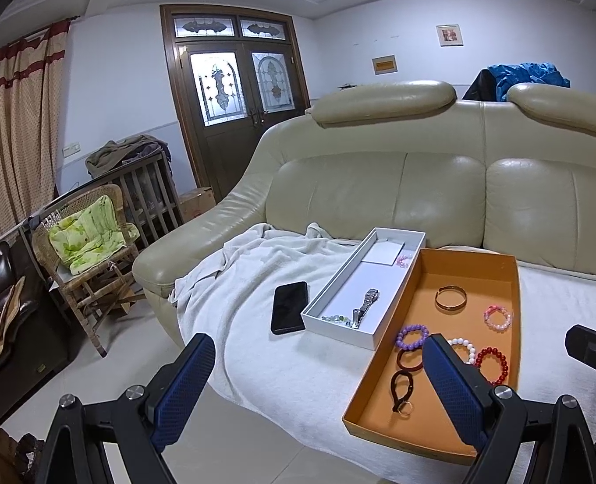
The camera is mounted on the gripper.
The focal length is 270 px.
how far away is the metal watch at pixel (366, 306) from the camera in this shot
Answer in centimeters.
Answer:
46.7 centimeters
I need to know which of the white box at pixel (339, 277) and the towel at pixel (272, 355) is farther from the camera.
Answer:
the white box
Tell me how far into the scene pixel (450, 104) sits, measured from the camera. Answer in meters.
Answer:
0.665 meters
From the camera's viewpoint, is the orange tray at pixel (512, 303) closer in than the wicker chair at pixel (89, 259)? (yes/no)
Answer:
yes
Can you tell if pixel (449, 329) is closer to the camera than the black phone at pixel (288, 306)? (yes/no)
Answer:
yes
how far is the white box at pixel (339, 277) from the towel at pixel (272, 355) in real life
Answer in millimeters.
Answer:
206 millimeters
